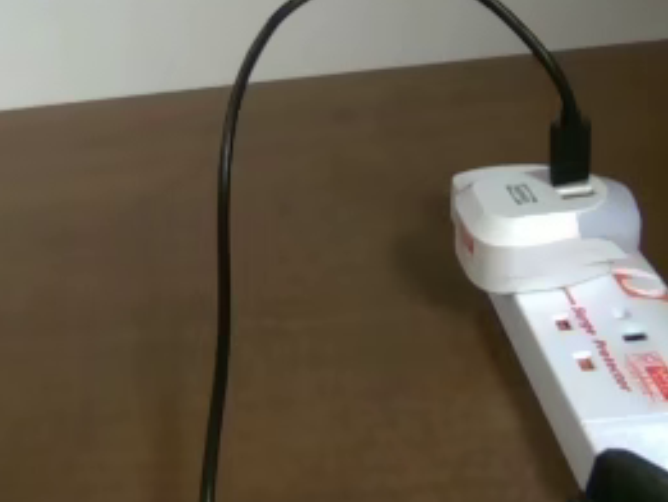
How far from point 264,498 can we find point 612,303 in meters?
0.157

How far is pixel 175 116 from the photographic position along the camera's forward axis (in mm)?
581

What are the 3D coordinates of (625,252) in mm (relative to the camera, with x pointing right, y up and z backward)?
(118, 1, -369)

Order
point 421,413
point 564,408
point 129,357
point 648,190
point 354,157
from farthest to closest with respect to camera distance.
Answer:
point 354,157 > point 648,190 > point 129,357 > point 421,413 > point 564,408

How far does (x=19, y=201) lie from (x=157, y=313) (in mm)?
152

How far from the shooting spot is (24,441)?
0.328 m

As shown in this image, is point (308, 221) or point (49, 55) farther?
point (49, 55)

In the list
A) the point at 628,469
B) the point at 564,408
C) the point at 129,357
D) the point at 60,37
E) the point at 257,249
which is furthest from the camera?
the point at 60,37

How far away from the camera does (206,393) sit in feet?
1.159

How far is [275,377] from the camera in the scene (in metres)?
0.361

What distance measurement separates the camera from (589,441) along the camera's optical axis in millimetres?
300

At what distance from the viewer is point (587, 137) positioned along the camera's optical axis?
1.181 ft

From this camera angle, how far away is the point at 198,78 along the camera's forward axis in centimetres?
61.4

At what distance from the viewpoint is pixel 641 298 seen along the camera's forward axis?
0.357 meters

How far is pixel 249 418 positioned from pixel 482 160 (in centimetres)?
24.4

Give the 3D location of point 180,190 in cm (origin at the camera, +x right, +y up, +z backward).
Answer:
(-9.3, 3.6, -49.4)

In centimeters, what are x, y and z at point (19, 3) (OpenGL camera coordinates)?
(-22.5, 17.7, -55.7)

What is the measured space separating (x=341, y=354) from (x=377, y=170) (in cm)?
16.6

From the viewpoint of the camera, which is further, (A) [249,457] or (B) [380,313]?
(B) [380,313]

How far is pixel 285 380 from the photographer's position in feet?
1.179

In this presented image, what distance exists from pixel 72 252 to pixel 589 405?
0.880 feet

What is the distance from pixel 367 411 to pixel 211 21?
35.2 cm

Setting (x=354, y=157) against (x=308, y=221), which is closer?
(x=308, y=221)
